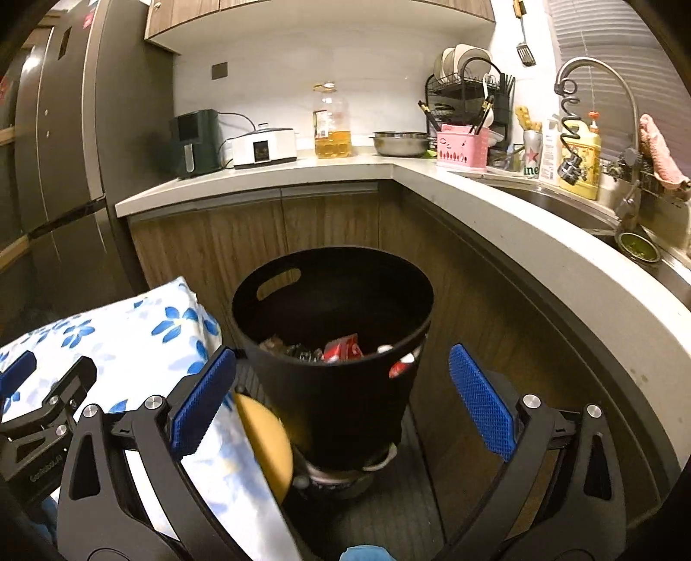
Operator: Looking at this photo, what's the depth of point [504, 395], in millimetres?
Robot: That's 70mm.
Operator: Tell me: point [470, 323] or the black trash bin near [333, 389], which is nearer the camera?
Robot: Looks like the black trash bin near [333, 389].
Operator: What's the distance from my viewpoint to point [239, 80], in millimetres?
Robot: It's 968mm away.
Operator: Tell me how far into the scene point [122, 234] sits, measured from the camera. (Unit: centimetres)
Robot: Depth: 71.0cm.
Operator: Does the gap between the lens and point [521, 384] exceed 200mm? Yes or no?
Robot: Yes
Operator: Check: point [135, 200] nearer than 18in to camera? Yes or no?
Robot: No
